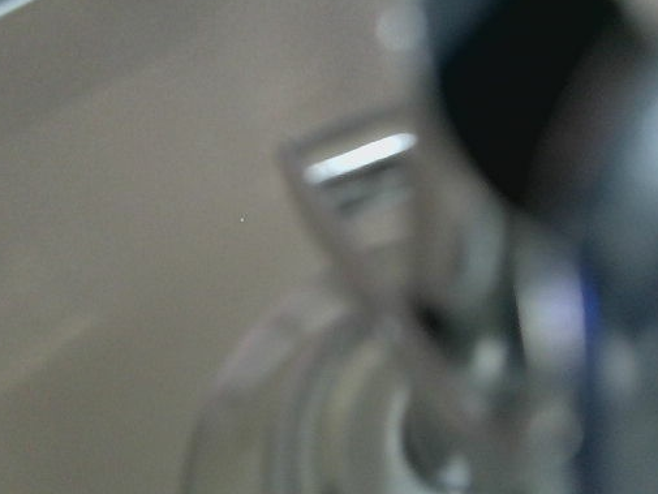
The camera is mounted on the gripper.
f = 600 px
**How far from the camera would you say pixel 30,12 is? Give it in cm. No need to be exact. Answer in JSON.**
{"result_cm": 19}

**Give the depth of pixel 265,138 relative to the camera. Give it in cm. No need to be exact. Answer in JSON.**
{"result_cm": 26}

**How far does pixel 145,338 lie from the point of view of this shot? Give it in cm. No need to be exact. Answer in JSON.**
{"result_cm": 29}

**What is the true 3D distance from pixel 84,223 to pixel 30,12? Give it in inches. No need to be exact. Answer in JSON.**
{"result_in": 3}

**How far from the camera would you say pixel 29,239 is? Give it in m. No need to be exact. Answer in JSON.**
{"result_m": 0.23}

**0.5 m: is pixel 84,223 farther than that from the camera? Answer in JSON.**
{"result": false}

